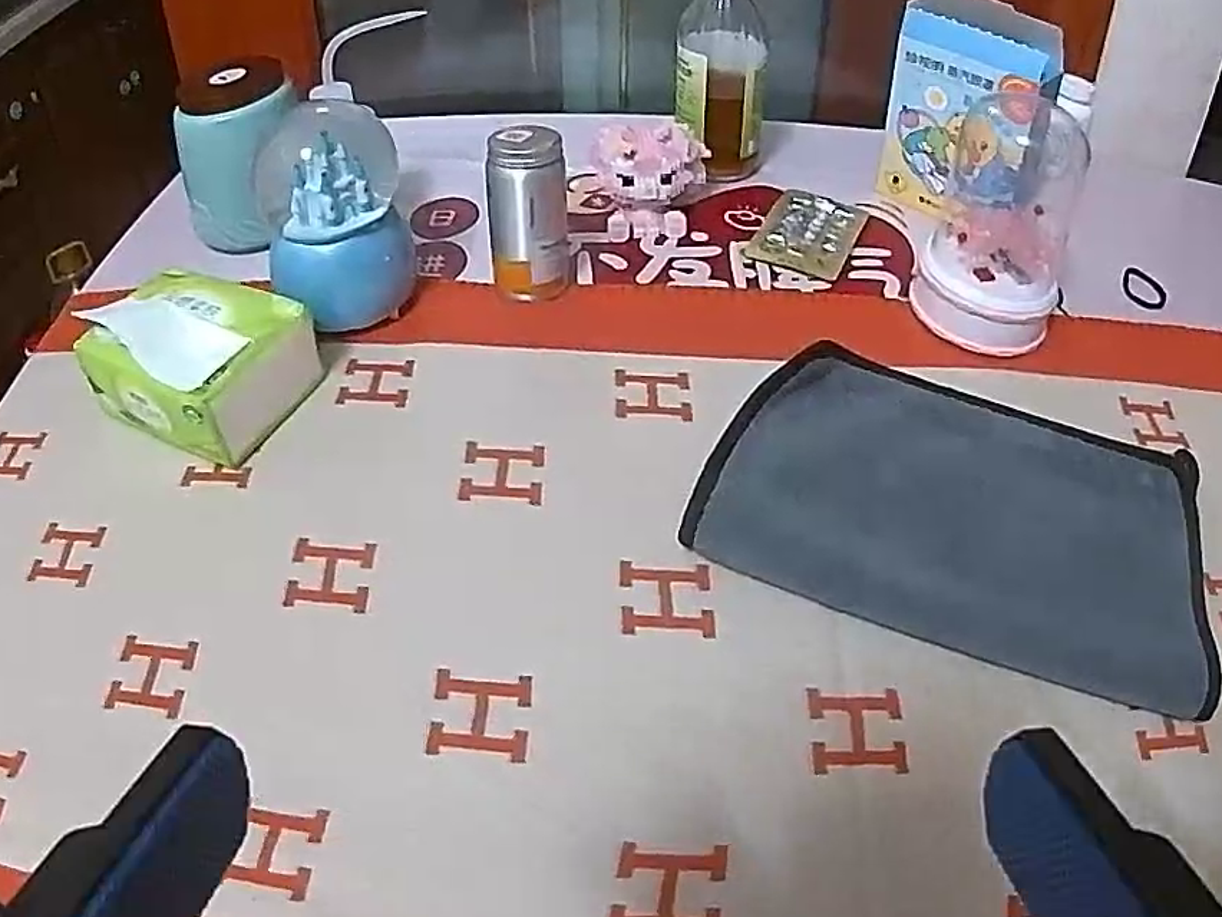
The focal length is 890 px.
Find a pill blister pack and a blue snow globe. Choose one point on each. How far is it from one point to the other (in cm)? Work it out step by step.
Pill blister pack: at (801, 228), depth ≈ 66.0 cm
Blue snow globe: at (334, 233), depth ≈ 53.5 cm
Gap in the image plane ≈ 32.9 cm
Depth gap = 66.0 - 53.5 = 12.5 cm
Straight-line distance = √(gap in the image plane² + depth gap²) = √(32.9² + 12.5²) = 35.2 cm
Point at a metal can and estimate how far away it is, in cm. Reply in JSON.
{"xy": [528, 211], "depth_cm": 55.5}
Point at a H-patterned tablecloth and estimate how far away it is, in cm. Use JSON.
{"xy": [471, 606], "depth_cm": 43.8}
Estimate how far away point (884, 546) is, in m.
0.450
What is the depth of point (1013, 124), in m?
0.501
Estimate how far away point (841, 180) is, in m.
0.731
